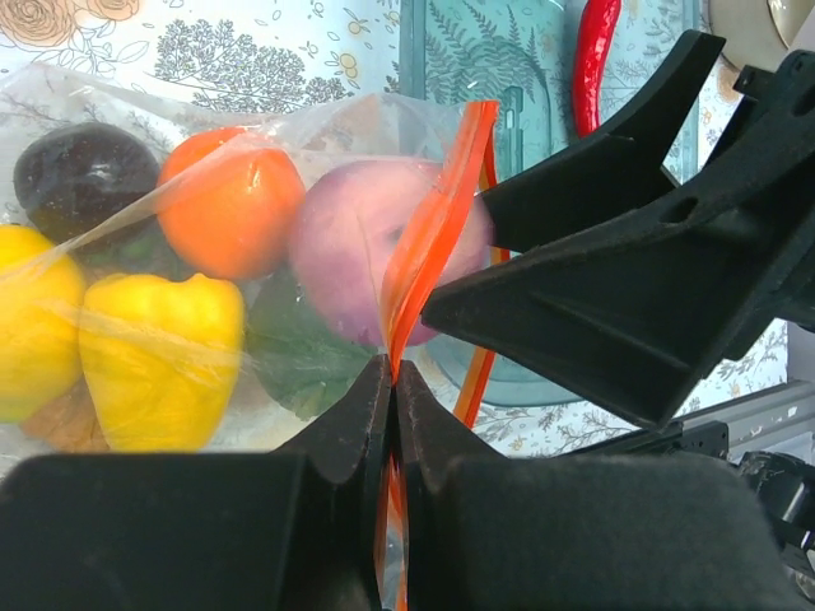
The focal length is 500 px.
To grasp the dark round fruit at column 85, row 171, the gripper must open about 6.2 centimeters.
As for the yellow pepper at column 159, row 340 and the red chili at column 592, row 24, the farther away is the red chili.
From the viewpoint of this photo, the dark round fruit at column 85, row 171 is 24.0 centimeters away.
